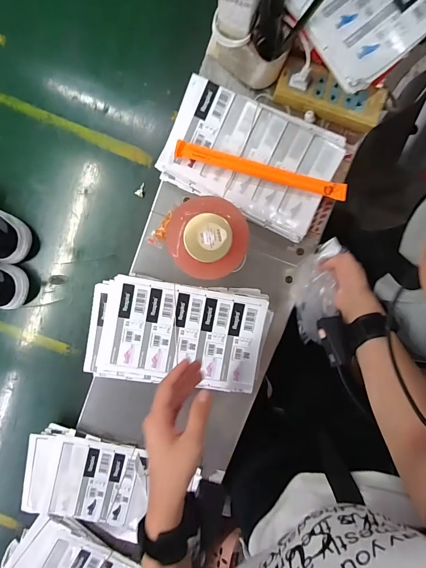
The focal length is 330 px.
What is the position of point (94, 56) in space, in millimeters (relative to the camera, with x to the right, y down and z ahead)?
(-197, -377, 553)

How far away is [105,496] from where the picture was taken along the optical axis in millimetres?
568

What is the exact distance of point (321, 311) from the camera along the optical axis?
52.4cm

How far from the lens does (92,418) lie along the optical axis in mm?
561

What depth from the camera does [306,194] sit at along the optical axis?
1.677 ft

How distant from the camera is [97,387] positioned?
1.845 ft

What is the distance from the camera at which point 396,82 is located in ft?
3.790

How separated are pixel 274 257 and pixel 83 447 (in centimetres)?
44.6

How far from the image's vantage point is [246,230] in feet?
1.340

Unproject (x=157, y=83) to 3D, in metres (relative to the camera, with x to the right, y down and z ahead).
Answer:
(-0.090, -0.322, 0.535)

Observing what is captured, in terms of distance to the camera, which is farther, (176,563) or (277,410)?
(277,410)

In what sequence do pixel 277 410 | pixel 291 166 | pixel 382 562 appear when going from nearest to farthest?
1. pixel 382 562
2. pixel 291 166
3. pixel 277 410

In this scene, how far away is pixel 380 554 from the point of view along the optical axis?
215mm

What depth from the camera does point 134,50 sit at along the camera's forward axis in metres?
0.554

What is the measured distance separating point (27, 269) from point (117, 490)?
403mm

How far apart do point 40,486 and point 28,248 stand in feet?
1.316

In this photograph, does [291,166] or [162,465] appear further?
[291,166]

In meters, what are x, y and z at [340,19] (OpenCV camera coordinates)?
(0.150, -0.313, 0.394)

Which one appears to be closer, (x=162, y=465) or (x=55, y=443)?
(x=162, y=465)

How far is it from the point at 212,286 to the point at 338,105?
1.057 ft

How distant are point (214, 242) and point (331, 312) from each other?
0.832ft

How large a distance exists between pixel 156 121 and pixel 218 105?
0.111 metres

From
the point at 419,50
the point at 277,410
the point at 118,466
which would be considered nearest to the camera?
the point at 118,466
